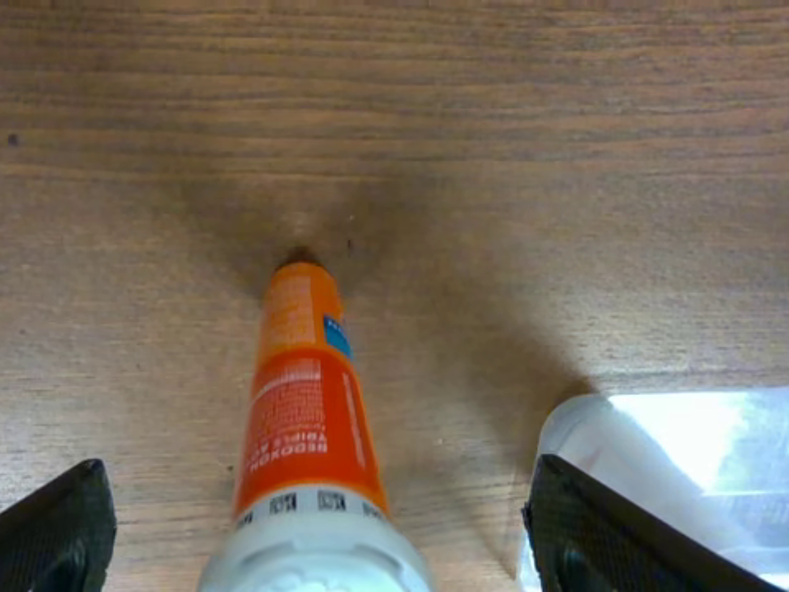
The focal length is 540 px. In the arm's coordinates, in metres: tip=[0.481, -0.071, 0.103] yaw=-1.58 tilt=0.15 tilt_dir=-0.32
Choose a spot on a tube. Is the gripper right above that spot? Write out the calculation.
Tube: at (309, 410)
Spot straight below the gripper: (310, 296)
Gap right in the picture: about -0.001 m
Gap up in the picture: about 0.011 m, ignoring height (the point only appears below the landing spot because of the viewpoint)
Picture right, in the arm's axes = (cos(yaw), sin(yaw)) = (cos(-1.58), sin(-1.58)) = (-0.009, -1.000)
Picture up, in the arm's axes = (-sin(yaw), cos(yaw)) = (1.000, -0.009)
Move = gap right * picture right + gap up * picture up = -0.001 * (-0.009, -1.000) + 0.011 * (1.000, -0.009) = (0.011, 0.001) m
Goal = tip + move = (0.481, -0.071) + (0.011, 0.001) = (0.492, -0.070) m
Length of the move = sqrt(0.011^2 + 0.001^2) = 0.011 m
Lined up (within 0.02 m)? 0.011 < 0.02, so yes
